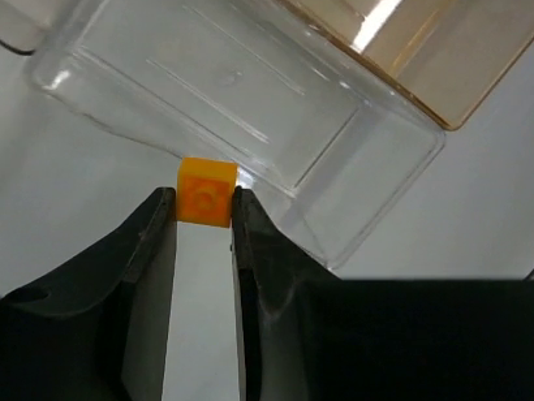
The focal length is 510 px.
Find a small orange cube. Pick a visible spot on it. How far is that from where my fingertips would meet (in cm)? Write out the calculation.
Where the fingertips would meet: pixel (202, 199), depth: about 14.9 cm
Small orange cube: pixel (206, 181), depth: about 14.9 cm
Ahead = object depth - fingertip depth = 14.9 - 14.9 = 0.0 cm
Right of the fingertips: about 0.1 cm
Down from the fingertips: about -0.5 cm
Distance = sqrt(ahead^2 + right^2 + down^2) = sqrt(0.0^2 + 0.1^2 + (-0.5)^2) = 0.5 cm
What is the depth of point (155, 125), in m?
0.265
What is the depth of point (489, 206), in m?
0.315
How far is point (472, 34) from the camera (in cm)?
24.7
